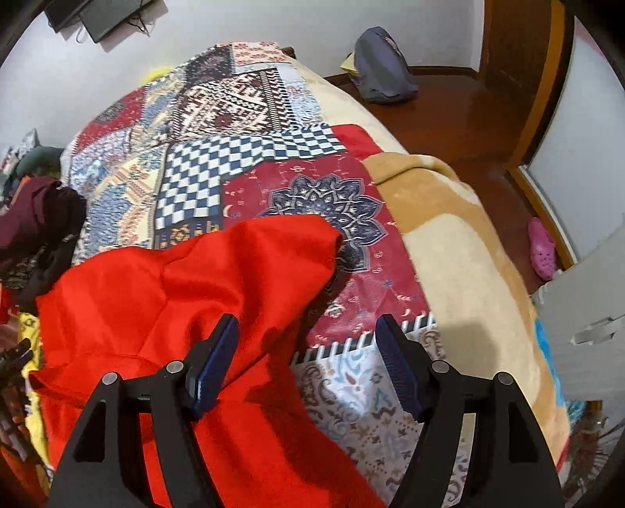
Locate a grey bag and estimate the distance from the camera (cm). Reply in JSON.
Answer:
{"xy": [381, 67], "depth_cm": 89.1}

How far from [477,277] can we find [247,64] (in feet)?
1.875

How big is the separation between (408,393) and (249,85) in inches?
19.93

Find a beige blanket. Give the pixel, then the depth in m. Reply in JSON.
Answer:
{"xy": [469, 254], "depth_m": 0.162}

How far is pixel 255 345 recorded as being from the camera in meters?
0.145

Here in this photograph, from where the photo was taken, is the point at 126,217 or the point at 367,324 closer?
the point at 367,324

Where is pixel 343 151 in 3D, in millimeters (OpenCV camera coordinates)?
(46, -128, 265)

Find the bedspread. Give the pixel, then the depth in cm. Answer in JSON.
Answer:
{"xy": [250, 172], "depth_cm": 26.0}

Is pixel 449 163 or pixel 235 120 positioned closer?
pixel 235 120

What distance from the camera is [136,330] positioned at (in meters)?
0.157

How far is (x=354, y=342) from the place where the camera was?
159 millimetres

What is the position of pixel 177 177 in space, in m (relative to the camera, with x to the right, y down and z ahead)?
(-0.173, -0.111, 0.280)

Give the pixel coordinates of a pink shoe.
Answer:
(541, 248)

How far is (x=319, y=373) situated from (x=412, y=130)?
111.8 cm

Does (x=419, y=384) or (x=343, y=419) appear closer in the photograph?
(x=419, y=384)

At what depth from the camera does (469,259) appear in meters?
0.160

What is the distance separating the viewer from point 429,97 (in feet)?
3.305

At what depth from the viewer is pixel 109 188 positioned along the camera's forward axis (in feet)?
0.918

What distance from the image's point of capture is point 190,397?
62 mm

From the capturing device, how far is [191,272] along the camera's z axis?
0.163 metres

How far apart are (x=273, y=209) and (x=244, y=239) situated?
72 mm
